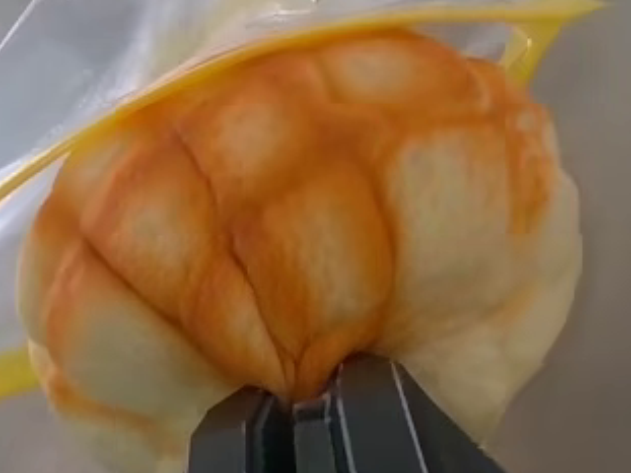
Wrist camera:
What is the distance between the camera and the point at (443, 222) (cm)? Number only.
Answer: 9.2
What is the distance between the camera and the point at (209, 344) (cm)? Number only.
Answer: 8.7
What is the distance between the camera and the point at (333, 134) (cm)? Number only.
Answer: 9.0
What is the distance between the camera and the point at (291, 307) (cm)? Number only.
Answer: 8.6
